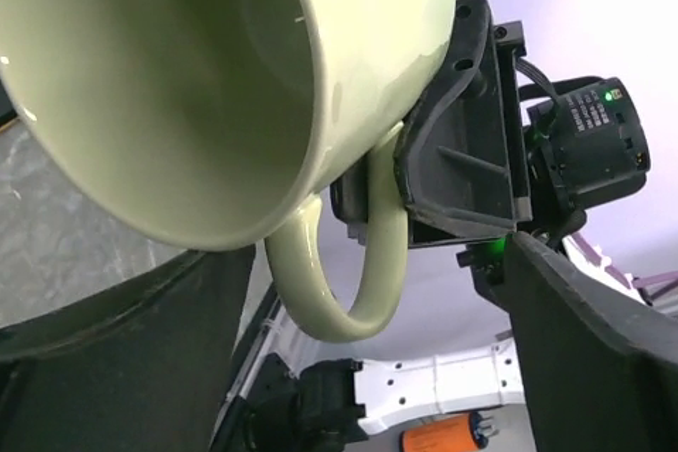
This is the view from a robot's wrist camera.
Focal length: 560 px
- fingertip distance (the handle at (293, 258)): 0.03 m
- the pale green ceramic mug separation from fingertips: 0.08 m
